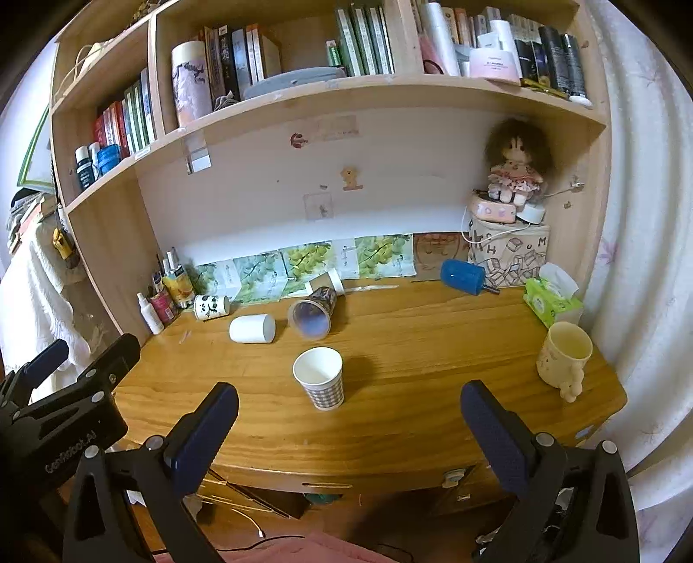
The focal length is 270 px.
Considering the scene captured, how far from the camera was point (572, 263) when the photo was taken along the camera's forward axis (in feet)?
1.460

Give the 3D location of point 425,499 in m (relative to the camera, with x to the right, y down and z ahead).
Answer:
(0.282, 0.736, 0.778)

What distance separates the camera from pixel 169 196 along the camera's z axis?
1.965 feet

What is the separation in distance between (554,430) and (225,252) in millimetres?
871

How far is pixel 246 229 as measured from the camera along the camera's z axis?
67.2 centimetres

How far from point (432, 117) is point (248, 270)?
651 millimetres

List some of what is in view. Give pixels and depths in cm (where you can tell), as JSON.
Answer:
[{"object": "checked paper cup", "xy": [321, 379], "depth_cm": 38.3}, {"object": "yellow mug", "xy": [563, 354]}]

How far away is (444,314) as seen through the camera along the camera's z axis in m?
0.548

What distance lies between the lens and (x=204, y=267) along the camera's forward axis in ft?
2.413

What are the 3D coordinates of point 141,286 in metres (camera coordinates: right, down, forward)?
(-0.612, -0.052, 0.604)

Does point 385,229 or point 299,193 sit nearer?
point 299,193

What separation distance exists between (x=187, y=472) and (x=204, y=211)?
2.451ft

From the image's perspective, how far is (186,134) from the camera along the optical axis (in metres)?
0.278

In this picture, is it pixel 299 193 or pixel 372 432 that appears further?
pixel 299 193

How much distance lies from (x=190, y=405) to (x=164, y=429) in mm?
77

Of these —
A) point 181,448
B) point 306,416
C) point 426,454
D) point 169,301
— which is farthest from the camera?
point 169,301

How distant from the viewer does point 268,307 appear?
66.1cm

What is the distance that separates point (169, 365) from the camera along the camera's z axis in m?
0.518
